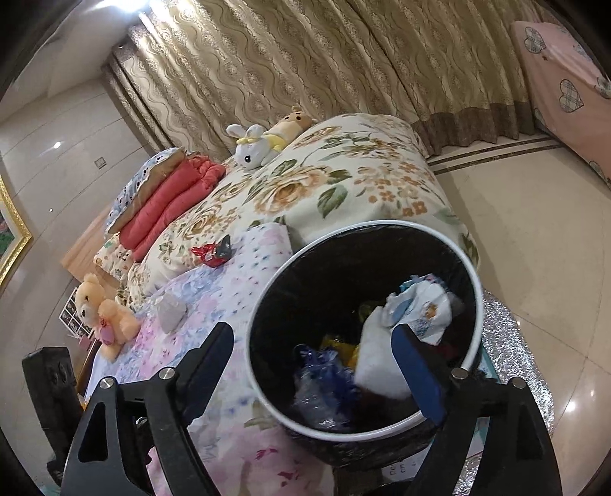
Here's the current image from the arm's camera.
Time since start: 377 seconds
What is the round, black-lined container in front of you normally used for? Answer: It is normally used for holding rubbish until it is thrown out.
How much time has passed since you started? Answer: 377 seconds
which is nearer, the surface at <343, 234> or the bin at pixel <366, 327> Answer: The nearer one is the bin at pixel <366, 327>.
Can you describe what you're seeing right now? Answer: I see my black gripper in front of a lined bin with crumpled wrappers in it, in a bedroom with a floral-covered bed, soft toys and patterned curtains.
